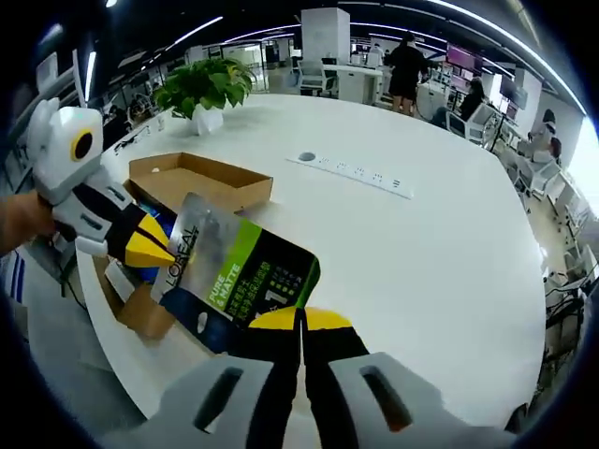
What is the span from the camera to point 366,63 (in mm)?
3624

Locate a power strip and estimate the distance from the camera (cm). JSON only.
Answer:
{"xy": [357, 174], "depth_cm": 39.7}

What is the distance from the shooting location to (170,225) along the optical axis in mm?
245

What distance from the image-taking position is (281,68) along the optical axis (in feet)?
14.16

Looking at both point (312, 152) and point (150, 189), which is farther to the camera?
point (312, 152)

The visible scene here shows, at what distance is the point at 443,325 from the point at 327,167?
369 millimetres

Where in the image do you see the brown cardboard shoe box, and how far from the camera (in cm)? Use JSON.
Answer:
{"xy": [197, 178], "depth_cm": 37.7}

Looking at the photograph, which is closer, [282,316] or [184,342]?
[282,316]

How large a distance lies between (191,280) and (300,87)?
11.555ft

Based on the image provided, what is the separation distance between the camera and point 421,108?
1980 mm

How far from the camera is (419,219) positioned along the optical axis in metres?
0.31

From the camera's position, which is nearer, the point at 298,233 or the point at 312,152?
the point at 298,233

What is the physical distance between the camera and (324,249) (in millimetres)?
281

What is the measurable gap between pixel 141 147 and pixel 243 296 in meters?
1.01

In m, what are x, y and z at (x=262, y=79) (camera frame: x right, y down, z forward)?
(-1.070, -4.058, 4.483)

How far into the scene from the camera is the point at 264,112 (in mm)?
720

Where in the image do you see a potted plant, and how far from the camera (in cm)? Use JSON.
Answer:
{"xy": [201, 89], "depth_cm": 46.7}

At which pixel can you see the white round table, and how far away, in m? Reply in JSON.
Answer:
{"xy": [449, 234], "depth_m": 0.280}

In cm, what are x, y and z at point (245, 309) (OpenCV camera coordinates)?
(-4.2, 6.9, 13.9)

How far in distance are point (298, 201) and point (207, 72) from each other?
538 mm

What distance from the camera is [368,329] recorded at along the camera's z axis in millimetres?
200
